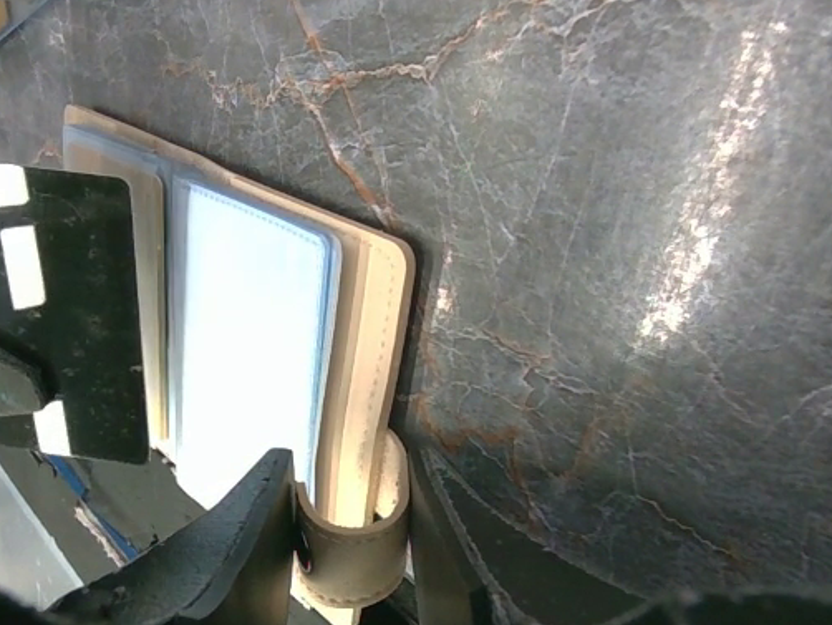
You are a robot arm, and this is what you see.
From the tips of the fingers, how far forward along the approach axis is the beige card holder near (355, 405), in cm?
1.3 cm.

